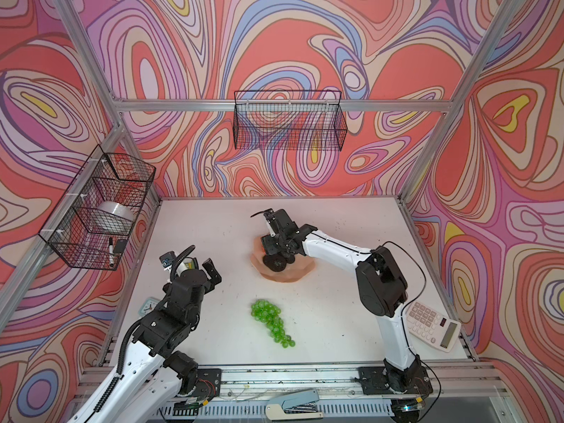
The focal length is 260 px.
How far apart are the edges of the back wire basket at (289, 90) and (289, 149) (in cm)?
23.3
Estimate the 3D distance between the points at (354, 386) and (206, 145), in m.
0.993
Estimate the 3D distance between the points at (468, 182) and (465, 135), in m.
0.161
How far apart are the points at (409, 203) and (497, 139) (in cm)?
51.3
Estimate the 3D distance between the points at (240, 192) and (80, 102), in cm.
68.0
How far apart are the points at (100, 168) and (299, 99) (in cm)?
70.9
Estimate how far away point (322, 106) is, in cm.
90.8
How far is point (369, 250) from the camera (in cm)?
57.9
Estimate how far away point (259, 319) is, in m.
0.834
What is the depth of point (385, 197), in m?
1.282
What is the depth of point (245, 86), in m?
0.901
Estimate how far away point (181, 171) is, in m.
1.158
